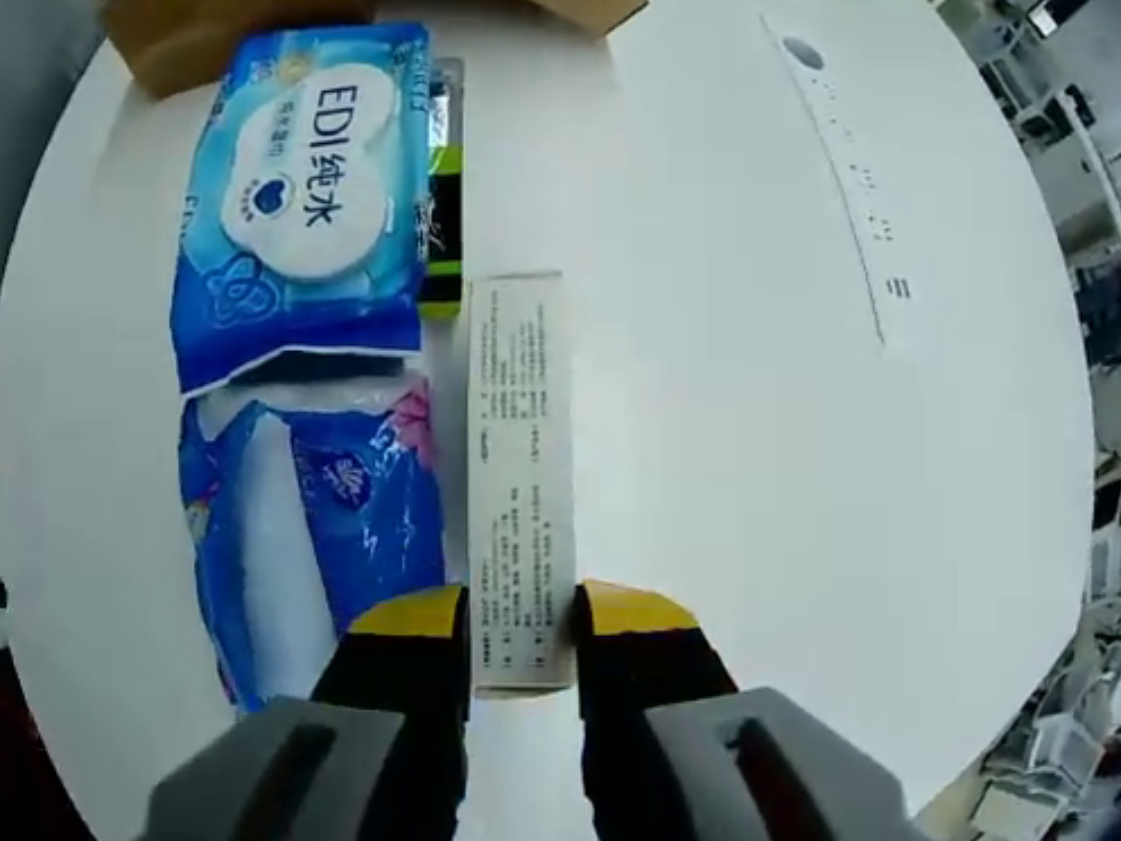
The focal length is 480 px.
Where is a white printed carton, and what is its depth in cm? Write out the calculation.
Pixel: (520, 475)
Endpoints: (468, 483), (572, 483)
Span in the image = 572 − 468 = 104 px
True span ≈ 2.6 cm
Distance = focal length × true span / span in the image = 480 × 2.6 / 104 = 12.0 cm
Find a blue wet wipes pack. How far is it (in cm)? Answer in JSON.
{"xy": [306, 184], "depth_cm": 16.3}
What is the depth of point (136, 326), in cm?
17.6
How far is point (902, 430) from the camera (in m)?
0.22
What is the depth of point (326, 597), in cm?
11.7
